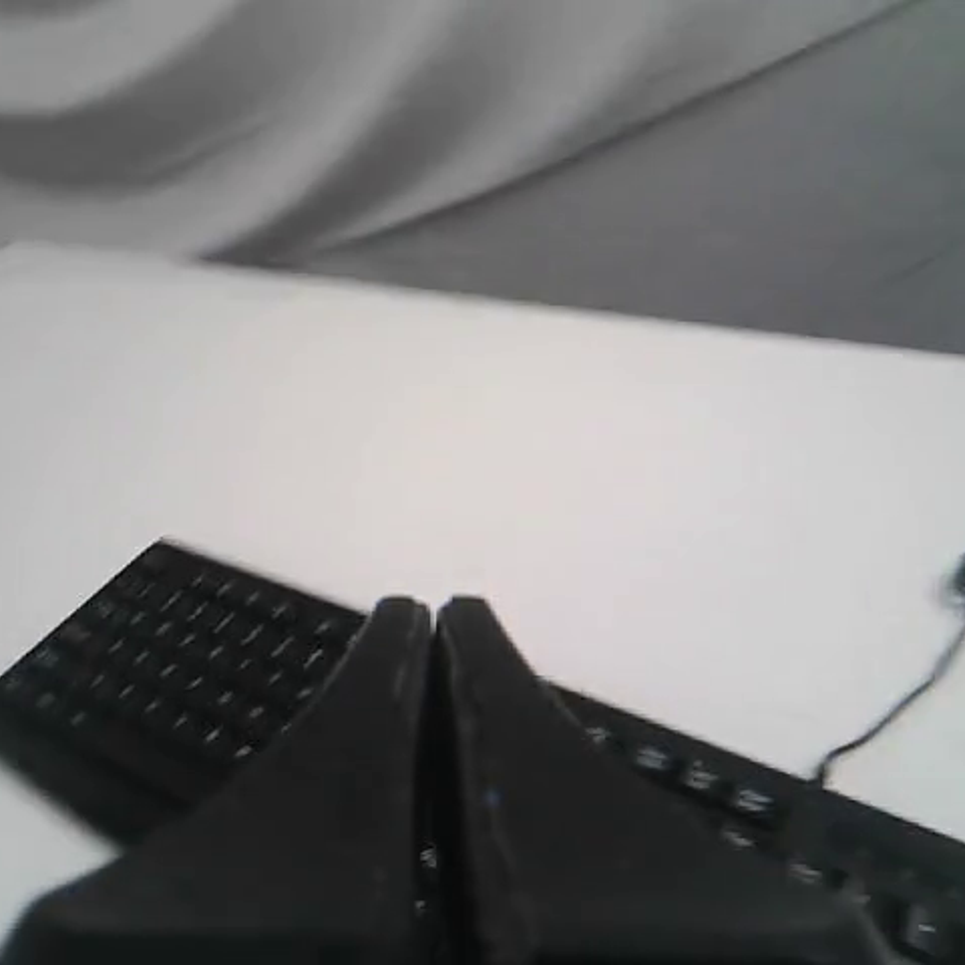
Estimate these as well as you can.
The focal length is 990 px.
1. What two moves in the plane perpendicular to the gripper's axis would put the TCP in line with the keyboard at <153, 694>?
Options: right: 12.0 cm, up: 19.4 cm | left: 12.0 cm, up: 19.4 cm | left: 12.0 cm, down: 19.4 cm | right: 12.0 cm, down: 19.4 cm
left: 12.0 cm, down: 19.4 cm
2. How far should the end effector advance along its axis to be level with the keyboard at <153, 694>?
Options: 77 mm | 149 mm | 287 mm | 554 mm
287 mm
